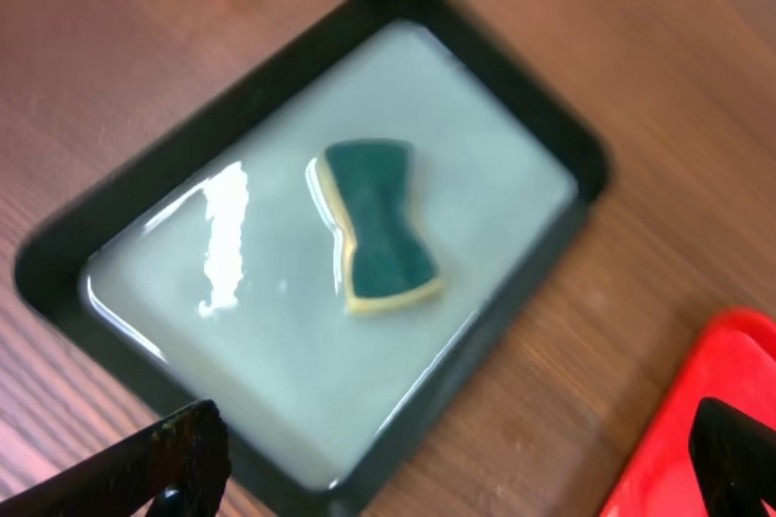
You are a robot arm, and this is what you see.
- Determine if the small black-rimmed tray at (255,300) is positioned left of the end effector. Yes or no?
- Yes
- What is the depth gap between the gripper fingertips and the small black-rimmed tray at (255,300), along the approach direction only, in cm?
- About 14 cm
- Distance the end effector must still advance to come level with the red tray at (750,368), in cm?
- About 20 cm
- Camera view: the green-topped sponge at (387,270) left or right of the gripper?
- Left
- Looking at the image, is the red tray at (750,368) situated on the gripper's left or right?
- Right
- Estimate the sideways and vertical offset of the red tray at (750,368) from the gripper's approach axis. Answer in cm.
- Right: 21 cm / down: 15 cm
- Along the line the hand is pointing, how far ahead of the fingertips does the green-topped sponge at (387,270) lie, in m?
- About 0.15 m
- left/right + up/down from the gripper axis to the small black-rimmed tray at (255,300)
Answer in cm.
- Left: 11 cm / down: 6 cm
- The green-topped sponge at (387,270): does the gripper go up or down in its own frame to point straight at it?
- Down
